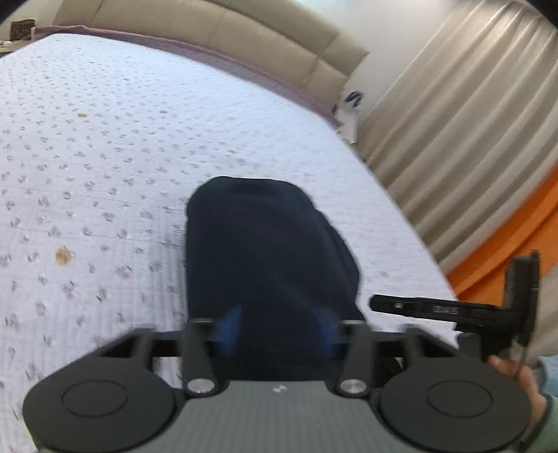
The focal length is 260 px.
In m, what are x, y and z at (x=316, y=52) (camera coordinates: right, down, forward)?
(0.226, -1.295, 1.391)

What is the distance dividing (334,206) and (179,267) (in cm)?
44.3

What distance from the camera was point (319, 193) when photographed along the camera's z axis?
0.631 m

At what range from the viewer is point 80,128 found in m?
0.315

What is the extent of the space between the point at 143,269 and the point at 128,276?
20 millimetres

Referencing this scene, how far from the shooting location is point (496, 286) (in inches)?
43.16

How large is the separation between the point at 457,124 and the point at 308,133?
1.130m

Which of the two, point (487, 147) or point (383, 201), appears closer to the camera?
point (383, 201)

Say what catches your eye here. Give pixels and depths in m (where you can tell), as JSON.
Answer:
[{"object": "dark navy garment", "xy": [265, 257]}, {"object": "orange cloth", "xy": [517, 243]}, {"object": "beige padded headboard", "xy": [216, 31], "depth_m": 1.036}]

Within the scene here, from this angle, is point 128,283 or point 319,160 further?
point 319,160

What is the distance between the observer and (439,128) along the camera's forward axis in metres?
1.458

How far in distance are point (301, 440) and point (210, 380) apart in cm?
3.0

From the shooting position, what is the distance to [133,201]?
0.968 feet

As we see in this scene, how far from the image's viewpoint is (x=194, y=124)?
1.762 feet

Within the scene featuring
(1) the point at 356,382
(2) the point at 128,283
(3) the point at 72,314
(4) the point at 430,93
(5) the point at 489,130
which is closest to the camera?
(1) the point at 356,382

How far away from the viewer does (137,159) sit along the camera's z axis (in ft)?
1.150

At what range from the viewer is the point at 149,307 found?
0.729ft

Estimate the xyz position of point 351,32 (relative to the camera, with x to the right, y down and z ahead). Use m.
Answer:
(0.523, -1.622, 1.442)
